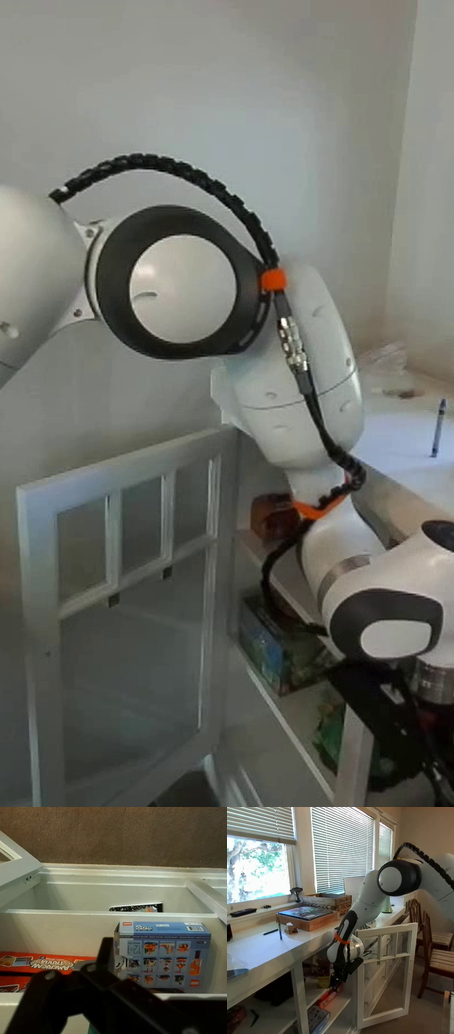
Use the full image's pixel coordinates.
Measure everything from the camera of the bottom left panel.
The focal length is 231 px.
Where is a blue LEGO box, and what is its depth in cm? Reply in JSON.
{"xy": [170, 958], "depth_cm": 48.5}
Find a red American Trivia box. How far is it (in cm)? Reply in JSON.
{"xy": [44, 962], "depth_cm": 50.6}
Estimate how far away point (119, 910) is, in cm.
79.3
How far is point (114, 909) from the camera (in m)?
0.80
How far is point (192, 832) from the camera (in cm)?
81.2
